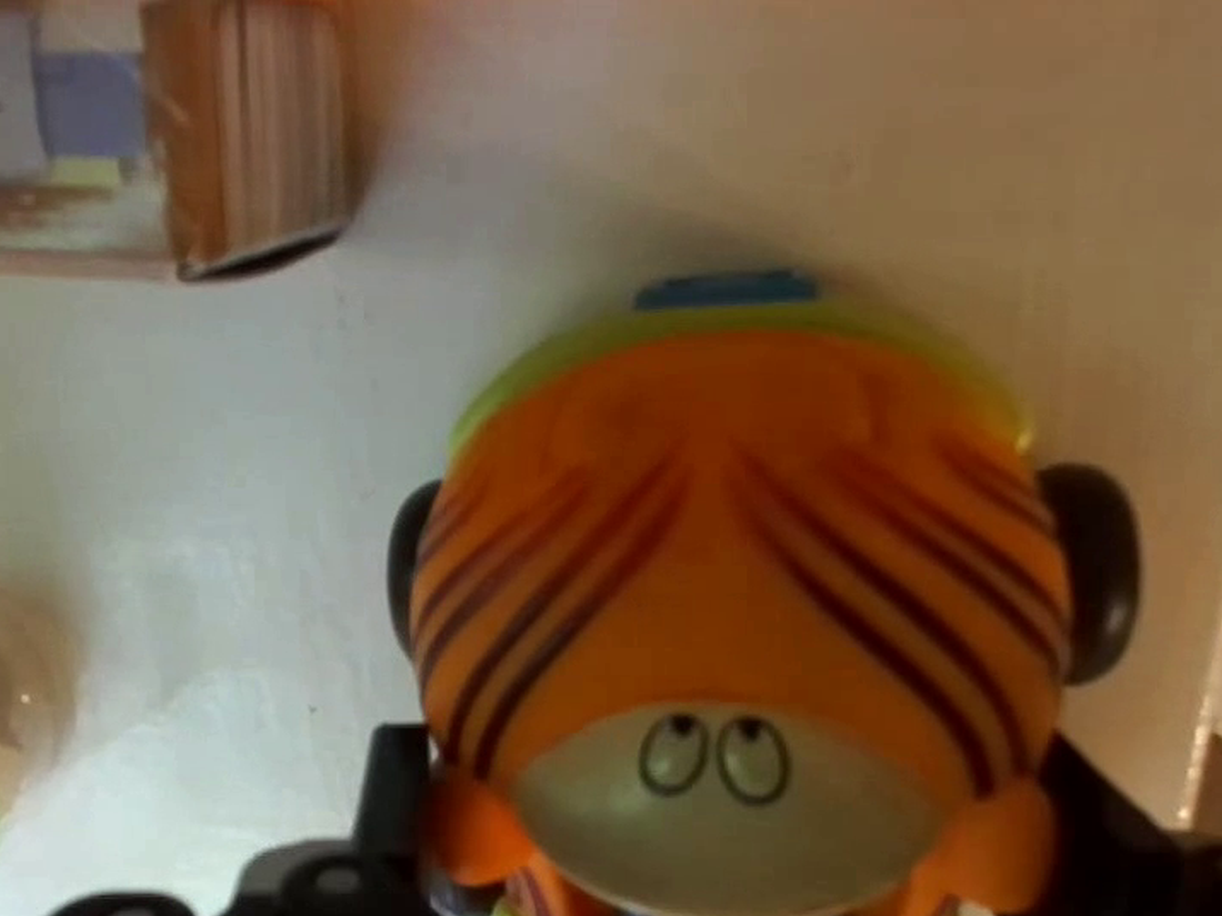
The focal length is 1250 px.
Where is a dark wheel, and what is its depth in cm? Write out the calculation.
Location: (1084, 498)
Edge pixels: (1082, 465), (1111, 666)
Apparent size = √((1111 - 1082)² + (666 - 465)²) = 203 px
True size ≈ 2.5 cm
Distance = focal length · true size / apparent size = 1250 · 2.5 / 203 = 15.4 cm
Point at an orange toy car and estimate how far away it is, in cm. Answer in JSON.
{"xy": [757, 595], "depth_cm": 13.1}
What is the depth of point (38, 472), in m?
0.210
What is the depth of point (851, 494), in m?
0.131
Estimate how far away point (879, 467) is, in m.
0.132
